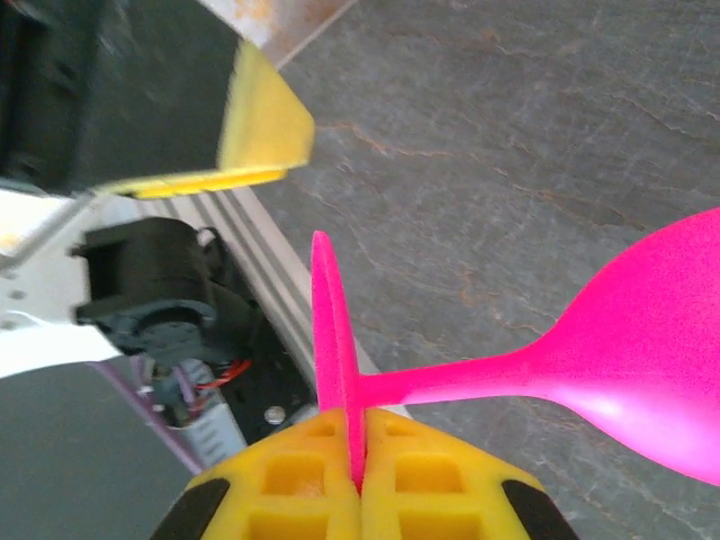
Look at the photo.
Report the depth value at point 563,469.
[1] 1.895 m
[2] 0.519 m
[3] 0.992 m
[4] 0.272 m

4

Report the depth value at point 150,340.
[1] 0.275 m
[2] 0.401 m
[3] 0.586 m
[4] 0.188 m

1

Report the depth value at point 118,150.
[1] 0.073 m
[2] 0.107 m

2

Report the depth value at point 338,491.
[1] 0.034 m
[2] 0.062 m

2

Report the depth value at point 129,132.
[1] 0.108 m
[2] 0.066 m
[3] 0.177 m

1

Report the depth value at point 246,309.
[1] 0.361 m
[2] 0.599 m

1

